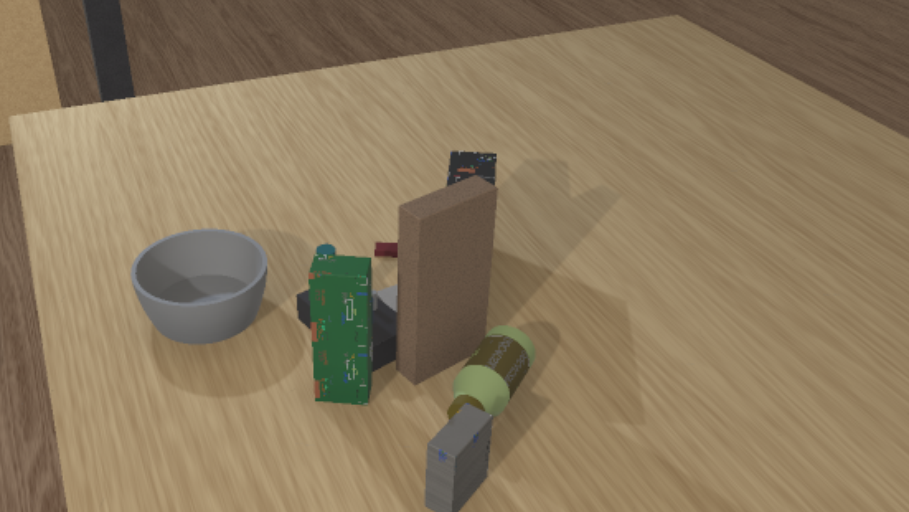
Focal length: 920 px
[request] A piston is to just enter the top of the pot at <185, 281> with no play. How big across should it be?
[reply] Approx. 0.124m
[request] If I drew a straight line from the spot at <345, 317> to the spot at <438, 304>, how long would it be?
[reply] Approx. 0.090m
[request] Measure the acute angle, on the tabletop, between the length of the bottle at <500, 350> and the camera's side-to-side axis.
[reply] Approx. 65°
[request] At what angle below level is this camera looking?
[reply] Approx. 34°
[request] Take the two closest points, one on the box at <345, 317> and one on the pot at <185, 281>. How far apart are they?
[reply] Approx. 0.095m
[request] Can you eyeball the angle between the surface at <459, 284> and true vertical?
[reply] Approx. 0°
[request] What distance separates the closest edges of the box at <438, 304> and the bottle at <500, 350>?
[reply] Approx. 0.011m
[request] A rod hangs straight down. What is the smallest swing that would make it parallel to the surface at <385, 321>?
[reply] Approx. 90°
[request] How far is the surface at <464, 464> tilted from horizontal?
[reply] Approx. 90°
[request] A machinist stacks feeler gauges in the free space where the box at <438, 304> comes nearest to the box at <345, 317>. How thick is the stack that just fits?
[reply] Approx. 0.029m
